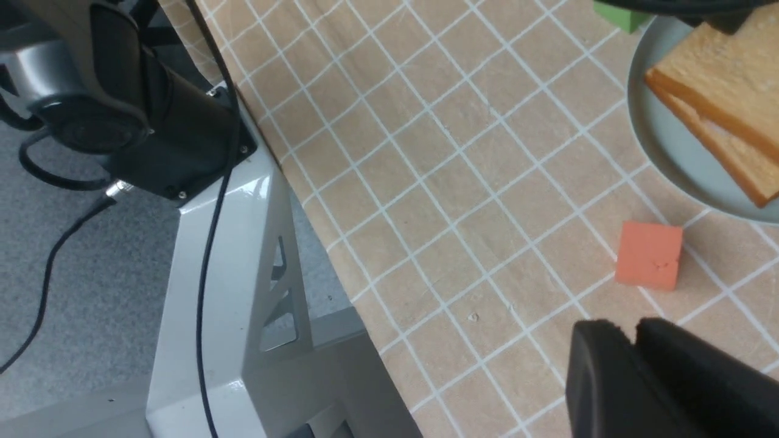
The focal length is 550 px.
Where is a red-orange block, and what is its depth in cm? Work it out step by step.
Pixel: (650, 241)
Endpoints: (644, 285), (653, 223)
Span in pixels = √((653 - 644)² + (285 - 223)²) = 63 px
Real span ≈ 3.9 cm
Distance = focal length × real span / span in pixels = 550 × 3.9 / 63 = 34.0 cm
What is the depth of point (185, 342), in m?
0.50
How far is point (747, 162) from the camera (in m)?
0.35
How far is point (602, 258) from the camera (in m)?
0.38
